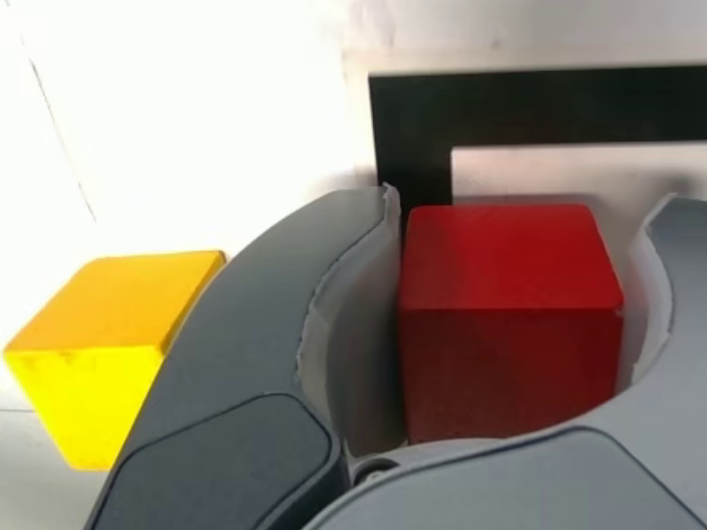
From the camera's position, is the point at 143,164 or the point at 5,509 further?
the point at 5,509

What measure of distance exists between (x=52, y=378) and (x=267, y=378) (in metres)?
0.091

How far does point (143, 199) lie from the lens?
0.549ft

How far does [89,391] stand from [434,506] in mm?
114

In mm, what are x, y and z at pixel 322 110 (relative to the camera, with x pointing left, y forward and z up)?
(7, 145, 36)

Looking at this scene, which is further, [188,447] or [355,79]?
[355,79]

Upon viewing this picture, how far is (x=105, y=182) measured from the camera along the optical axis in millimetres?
166

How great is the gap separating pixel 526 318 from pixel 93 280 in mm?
115

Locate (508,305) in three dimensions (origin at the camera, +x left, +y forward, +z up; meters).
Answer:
(-0.028, 0.111, -0.007)

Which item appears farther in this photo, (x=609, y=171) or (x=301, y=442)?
(x=609, y=171)

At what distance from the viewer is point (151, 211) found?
16.9cm

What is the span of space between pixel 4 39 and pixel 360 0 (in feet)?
0.276

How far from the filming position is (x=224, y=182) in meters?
0.160

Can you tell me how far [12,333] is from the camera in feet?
0.665

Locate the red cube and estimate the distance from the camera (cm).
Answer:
(506, 315), 11.1 cm

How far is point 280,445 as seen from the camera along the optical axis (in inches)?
2.86

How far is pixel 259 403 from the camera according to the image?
0.257 ft

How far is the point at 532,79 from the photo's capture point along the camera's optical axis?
0.133 m
